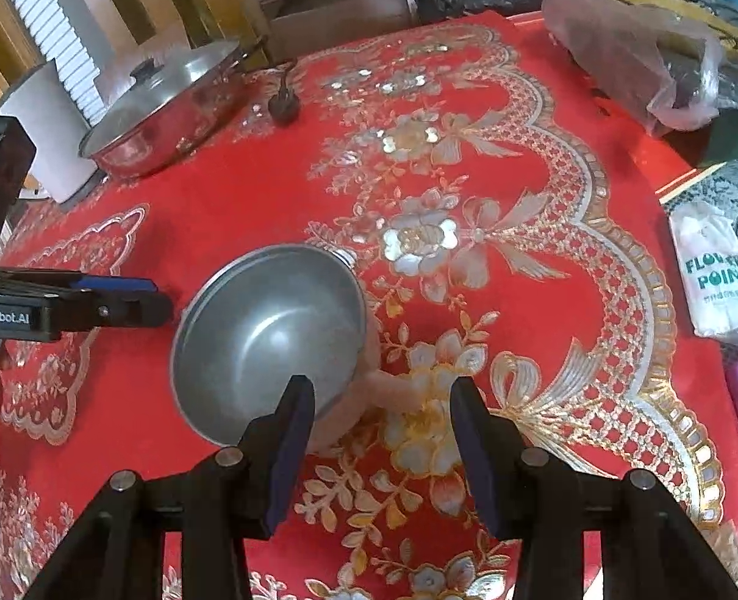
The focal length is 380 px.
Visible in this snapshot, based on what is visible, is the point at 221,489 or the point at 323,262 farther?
the point at 323,262

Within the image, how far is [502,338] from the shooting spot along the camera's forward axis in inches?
6.91

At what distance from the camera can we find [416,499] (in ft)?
0.48

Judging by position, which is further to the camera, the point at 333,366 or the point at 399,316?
the point at 399,316

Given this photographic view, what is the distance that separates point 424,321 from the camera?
19.3 cm

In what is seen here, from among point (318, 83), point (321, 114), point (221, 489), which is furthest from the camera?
point (318, 83)

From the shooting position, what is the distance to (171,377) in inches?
6.23

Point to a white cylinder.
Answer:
(51, 131)

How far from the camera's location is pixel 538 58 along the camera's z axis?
0.31 meters

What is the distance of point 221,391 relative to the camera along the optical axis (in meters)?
0.18

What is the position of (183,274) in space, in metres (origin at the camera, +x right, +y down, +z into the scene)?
(-0.147, -0.019, 0.272)

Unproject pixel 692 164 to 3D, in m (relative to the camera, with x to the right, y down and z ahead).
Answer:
(0.241, -0.100, 0.189)

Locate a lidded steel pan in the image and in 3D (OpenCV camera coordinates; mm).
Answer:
(168, 108), at (-214, -199, 318)

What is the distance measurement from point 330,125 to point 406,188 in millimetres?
131

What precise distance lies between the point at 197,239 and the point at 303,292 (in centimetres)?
15.9

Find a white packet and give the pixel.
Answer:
(716, 283)

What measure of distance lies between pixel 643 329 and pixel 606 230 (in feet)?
0.22

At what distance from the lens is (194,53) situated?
16.18 inches

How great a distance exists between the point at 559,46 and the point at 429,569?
48.5 cm

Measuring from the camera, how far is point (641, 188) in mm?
193
